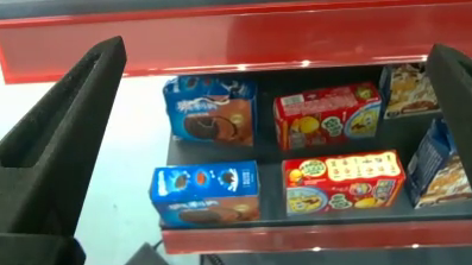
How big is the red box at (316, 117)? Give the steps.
Actual size ≈ 14.1 cm
Opposite edges: (276, 124), (379, 108)
Apparent size = sqrt((379 - 276)^2 + (124 - 108)^2) = 104 px
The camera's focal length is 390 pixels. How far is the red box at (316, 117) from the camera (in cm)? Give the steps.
Distance from the camera = focal length * actual size / apparent size = 390 * 14.1 / 104 = 52.9 cm
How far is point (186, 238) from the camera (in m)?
0.511
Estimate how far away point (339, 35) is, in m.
0.218
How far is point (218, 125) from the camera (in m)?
0.557
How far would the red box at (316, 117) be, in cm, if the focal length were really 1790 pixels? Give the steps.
Distance from the camera = focal length * actual size / apparent size = 1790 * 14.1 / 104 = 242.7 cm
